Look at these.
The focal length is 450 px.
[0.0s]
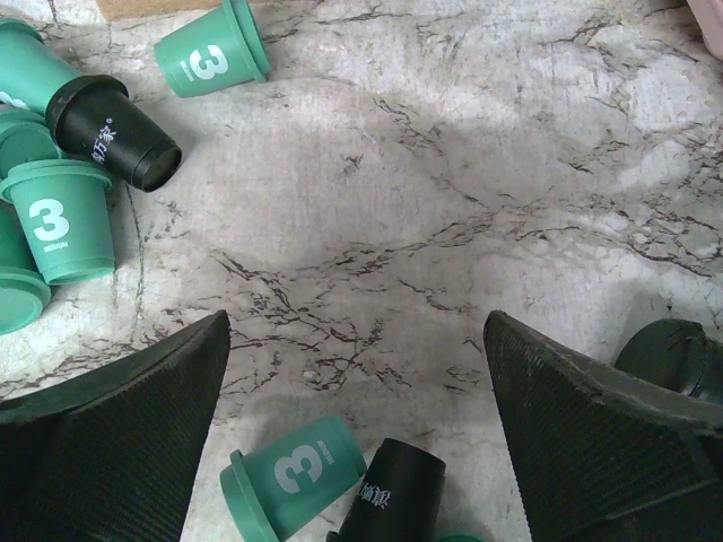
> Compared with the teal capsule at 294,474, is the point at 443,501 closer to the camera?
Nope
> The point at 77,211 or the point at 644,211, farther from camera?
point at 644,211
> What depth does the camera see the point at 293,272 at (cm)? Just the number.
18.7
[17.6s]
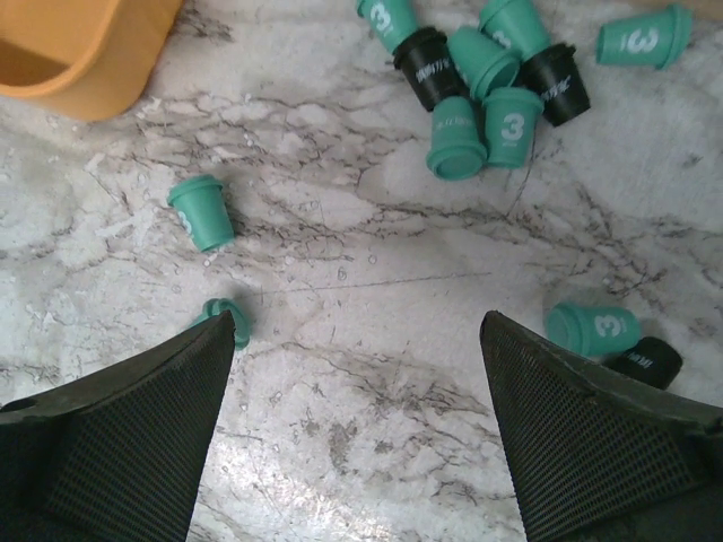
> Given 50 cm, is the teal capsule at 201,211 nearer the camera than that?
Yep
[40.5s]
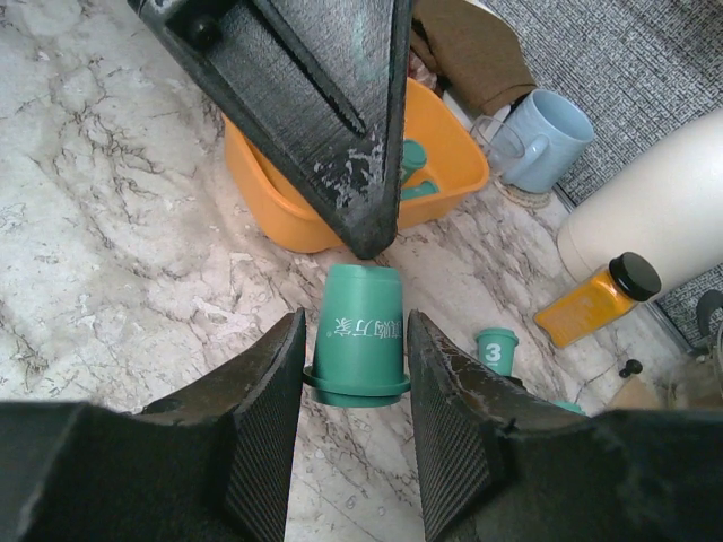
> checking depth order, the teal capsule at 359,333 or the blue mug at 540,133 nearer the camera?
teal capsule
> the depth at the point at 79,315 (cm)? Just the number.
28.4
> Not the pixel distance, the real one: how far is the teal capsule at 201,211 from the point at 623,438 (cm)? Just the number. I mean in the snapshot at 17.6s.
25.7
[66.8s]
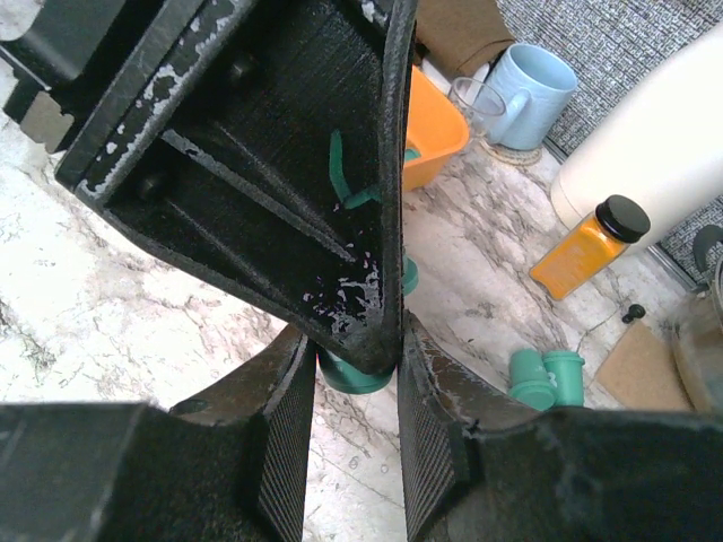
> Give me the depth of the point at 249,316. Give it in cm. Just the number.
33.6
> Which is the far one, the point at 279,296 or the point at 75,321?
point at 75,321
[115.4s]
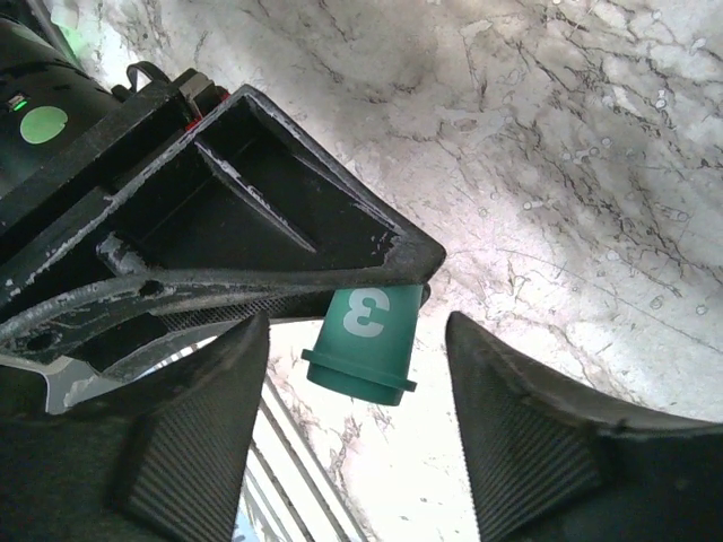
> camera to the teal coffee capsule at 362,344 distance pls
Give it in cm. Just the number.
12.6
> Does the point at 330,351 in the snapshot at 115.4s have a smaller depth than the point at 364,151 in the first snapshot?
Yep
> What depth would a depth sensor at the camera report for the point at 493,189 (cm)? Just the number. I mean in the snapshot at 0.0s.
20.0
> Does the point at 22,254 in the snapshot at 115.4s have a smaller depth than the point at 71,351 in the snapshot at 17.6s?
Yep
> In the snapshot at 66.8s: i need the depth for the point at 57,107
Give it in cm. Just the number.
7.7
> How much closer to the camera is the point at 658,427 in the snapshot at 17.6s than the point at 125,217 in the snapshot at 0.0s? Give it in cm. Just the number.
12.9
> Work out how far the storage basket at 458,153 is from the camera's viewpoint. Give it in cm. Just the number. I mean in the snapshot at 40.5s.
46.6
